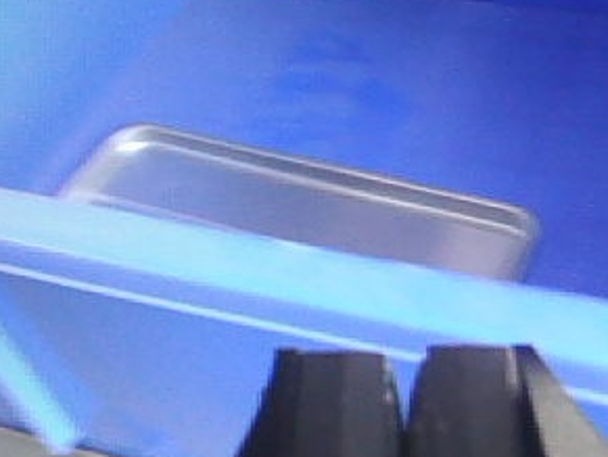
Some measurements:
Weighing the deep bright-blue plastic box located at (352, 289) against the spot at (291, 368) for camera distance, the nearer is the spot at (291, 368).
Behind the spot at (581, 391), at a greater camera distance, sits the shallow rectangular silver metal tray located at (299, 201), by 27.3 cm.
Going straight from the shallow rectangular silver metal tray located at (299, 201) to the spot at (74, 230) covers 22.1 cm.
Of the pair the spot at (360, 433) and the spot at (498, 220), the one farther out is the spot at (498, 220).
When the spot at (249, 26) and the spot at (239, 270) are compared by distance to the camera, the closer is the spot at (239, 270).
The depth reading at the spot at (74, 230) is 27.4 cm.
